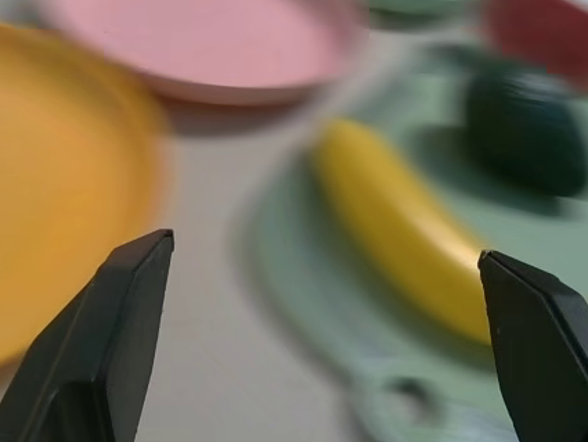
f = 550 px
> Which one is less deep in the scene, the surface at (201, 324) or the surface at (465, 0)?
The surface at (201, 324) is nearer.
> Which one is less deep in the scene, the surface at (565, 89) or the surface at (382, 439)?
The surface at (382, 439) is nearer.
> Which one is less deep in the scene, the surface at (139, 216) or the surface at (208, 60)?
The surface at (139, 216) is nearer.
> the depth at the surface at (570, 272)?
10.6 in.
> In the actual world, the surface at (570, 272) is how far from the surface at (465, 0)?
Roughly 10.2 in in a straight line.
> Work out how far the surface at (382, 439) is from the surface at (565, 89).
approx 8.5 in
